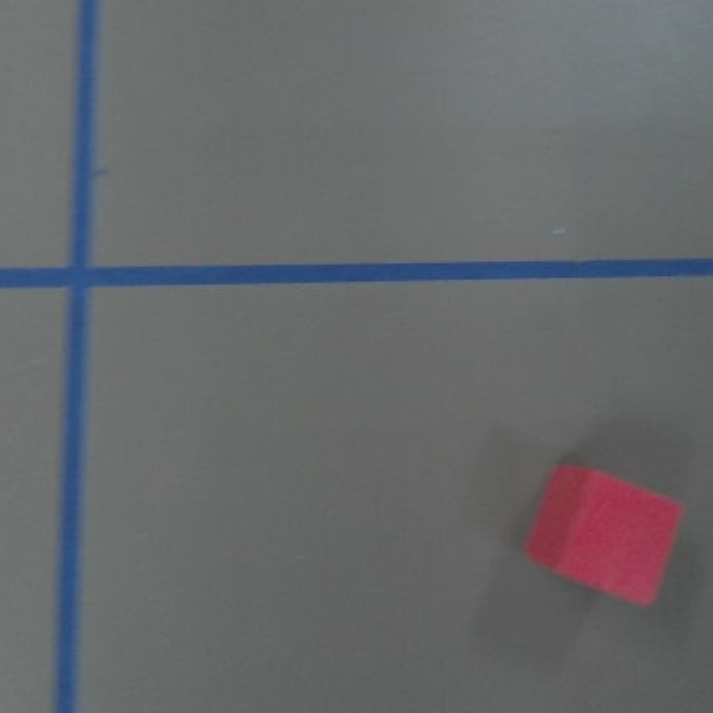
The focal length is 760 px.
The block width?
A) 42mm B) 100mm C) 65mm
C
